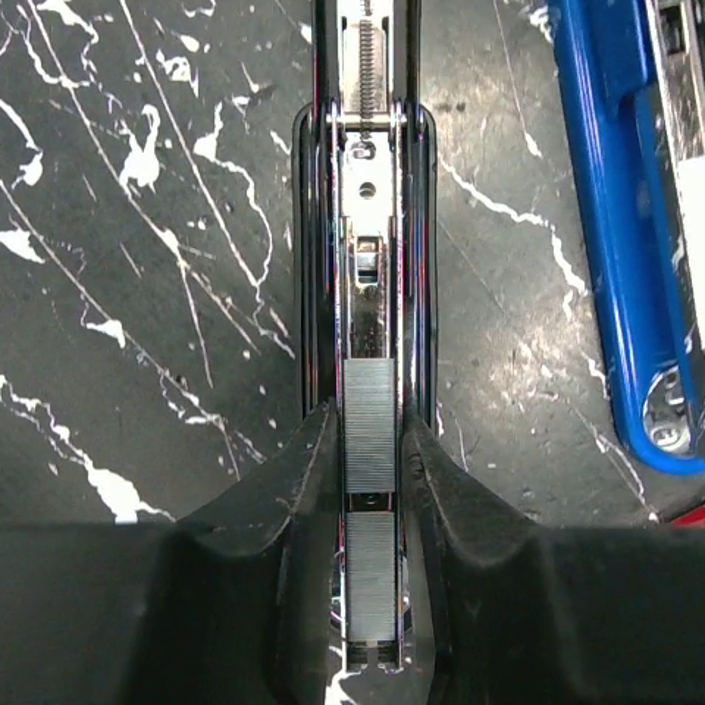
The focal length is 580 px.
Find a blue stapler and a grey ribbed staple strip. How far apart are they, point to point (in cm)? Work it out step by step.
Blue stapler: at (645, 87), depth ≈ 13.0 cm
Grey ribbed staple strip: at (367, 378), depth ≈ 13.7 cm
Difference across the image ≈ 9.2 cm
Depth difference = 13.7 - 13.0 = 0.7 cm
Total distance = √(difference across the image² + depth difference²) = √(9.2² + 0.7²) = 9.2 cm
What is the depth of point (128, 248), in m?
0.159
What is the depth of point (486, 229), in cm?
16.0
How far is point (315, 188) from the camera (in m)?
0.142
